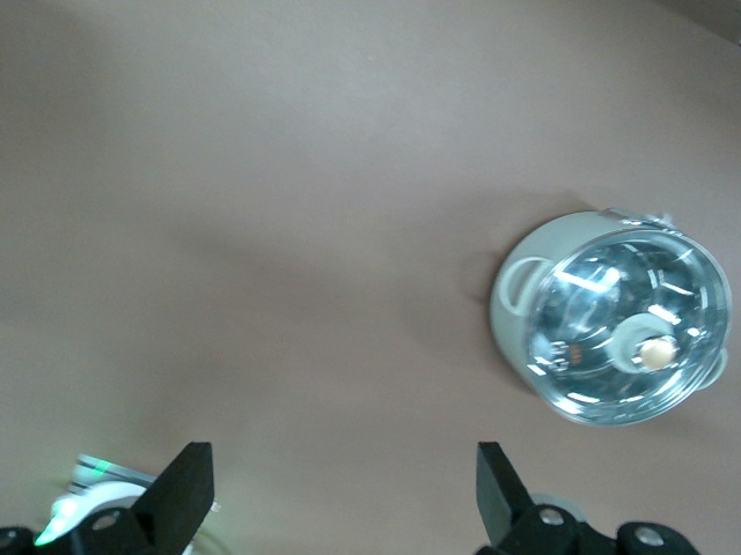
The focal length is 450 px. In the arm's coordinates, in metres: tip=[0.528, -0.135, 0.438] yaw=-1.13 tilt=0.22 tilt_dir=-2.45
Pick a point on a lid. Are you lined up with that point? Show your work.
Lid: at (629, 323)
Where the gripper would land: (346, 229)
Offset right in the picture ≈ 0.294 m
Offset up in the picture ≈ -0.077 m
Picture right, in the arm's axes = (cos(yaw), sin(yaw)) = (cos(-1.13), sin(-1.13)) = (0.427, -0.904)
Picture up, in the arm's axes = (-sin(yaw), cos(yaw)) = (0.904, 0.427)
Move = offset right × picture right + offset up × picture up = 0.294 × (0.427, -0.904) + (-0.077) × (0.904, 0.427) = (0.056, -0.299) m
New position = tip + move = (0.528, -0.135) + (0.056, -0.299) = (0.584, -0.434) m
Length of the move = √(0.056² + (-0.299)²) = 0.304 m
Lined up (within 0.02 m)? 0.304 ≥ 0.02, so no
